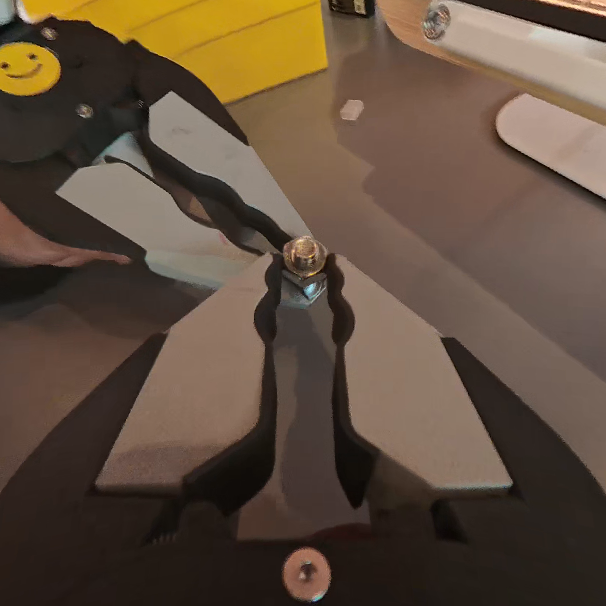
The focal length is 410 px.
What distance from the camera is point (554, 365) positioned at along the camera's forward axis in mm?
169

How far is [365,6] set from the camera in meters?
0.36

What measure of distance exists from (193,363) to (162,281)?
0.583 ft

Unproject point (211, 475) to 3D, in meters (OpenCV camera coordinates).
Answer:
(-0.015, 0.027, 0.066)

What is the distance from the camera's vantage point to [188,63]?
30.8 cm

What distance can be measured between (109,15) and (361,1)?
215 mm

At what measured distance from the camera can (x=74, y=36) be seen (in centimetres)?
16.5

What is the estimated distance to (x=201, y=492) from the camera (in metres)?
0.07

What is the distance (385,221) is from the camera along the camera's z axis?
23.2cm

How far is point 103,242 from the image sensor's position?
14.6 centimetres

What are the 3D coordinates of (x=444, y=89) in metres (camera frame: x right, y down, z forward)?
(0.100, -0.153, 0.284)

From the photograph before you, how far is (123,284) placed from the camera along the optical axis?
258 mm

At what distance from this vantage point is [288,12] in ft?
0.96

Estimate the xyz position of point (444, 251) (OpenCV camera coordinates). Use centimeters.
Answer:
(7.3, -2.8, 21.2)
